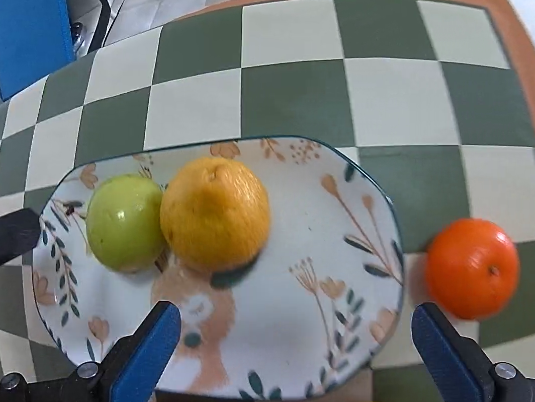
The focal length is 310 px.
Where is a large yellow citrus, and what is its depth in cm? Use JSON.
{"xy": [214, 205], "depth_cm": 13.5}
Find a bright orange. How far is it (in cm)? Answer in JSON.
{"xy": [471, 267], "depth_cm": 14.6}
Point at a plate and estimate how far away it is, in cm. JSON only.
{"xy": [287, 326], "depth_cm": 18.3}
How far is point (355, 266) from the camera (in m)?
0.181
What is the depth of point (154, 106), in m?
0.220
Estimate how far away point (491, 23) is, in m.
0.209
